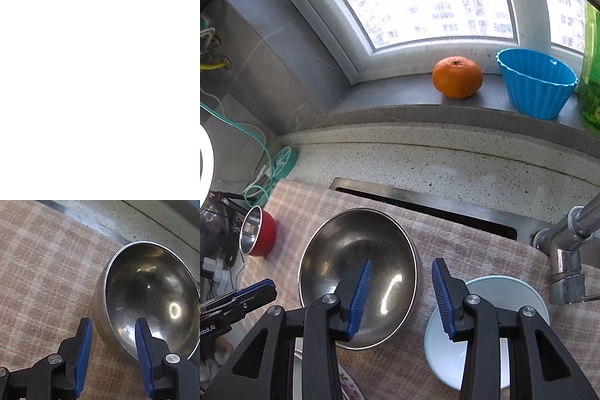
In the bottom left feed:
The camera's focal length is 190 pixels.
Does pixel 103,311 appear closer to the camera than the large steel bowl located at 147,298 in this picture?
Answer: yes
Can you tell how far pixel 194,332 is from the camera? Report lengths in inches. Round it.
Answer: 8 in
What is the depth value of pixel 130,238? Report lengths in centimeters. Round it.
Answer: 34 cm
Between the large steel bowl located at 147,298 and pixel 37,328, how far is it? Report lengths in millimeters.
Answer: 137 mm
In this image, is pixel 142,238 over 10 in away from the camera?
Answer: yes
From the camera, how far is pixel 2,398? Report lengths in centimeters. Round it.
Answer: 6 cm
